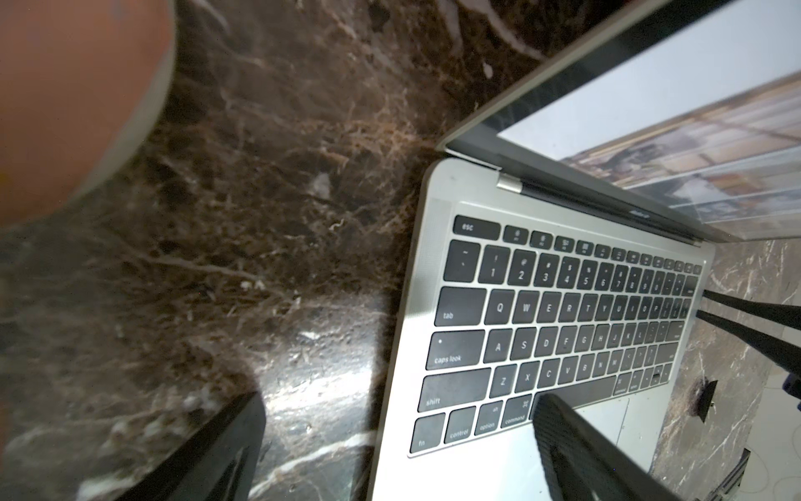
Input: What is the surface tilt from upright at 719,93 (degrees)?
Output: Around 17°
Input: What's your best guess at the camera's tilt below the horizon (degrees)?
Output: Around 60°
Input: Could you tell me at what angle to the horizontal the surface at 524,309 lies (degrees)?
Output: Around 1°
